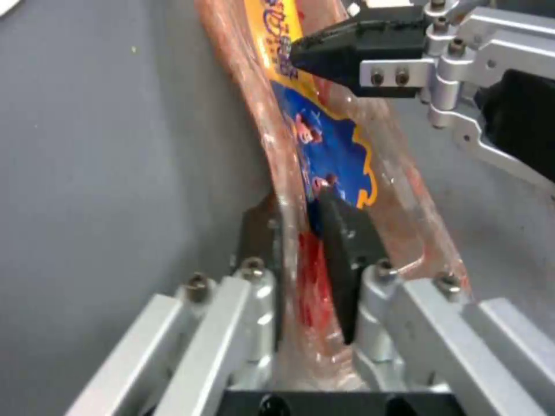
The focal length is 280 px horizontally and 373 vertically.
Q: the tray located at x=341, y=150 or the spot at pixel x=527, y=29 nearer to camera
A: The spot at pixel x=527, y=29
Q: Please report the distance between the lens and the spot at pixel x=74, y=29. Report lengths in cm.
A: 14.4 cm
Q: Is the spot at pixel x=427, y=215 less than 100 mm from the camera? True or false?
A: False
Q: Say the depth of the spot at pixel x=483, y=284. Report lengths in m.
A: 0.176 m
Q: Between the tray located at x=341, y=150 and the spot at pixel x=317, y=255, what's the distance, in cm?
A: 5.0 cm
